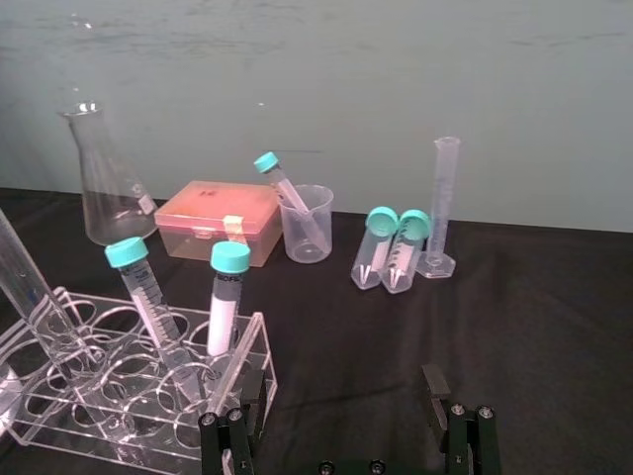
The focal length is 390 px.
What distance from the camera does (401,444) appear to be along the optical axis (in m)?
0.253

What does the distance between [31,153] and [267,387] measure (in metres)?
0.970

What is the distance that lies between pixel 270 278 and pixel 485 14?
1.607 feet

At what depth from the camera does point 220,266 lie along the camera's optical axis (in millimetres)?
221

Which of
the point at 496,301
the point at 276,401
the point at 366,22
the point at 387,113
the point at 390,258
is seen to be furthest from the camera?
the point at 387,113

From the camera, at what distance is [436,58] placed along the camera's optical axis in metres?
0.600

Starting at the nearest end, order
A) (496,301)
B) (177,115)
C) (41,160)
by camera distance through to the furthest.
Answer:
(496,301)
(177,115)
(41,160)

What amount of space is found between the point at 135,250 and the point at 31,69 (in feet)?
2.746

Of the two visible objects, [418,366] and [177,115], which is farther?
[177,115]

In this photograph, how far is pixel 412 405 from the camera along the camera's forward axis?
27.6 centimetres

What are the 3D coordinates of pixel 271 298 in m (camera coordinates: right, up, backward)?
(-0.047, -0.053, -0.378)

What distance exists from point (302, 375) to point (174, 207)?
0.227m

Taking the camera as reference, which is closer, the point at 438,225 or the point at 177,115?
the point at 438,225

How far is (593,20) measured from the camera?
0.531 meters

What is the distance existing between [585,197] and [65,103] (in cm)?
103.2

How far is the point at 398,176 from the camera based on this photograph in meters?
0.724

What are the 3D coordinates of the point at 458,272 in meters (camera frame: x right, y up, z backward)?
(0.140, -0.029, -0.394)

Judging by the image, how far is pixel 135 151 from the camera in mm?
841

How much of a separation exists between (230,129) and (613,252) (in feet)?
2.090

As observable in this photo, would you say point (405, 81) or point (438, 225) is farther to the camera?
point (405, 81)

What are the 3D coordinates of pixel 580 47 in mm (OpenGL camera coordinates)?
(370, 280, -550)

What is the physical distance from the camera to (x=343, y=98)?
668 millimetres

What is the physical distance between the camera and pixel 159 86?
74.0 cm
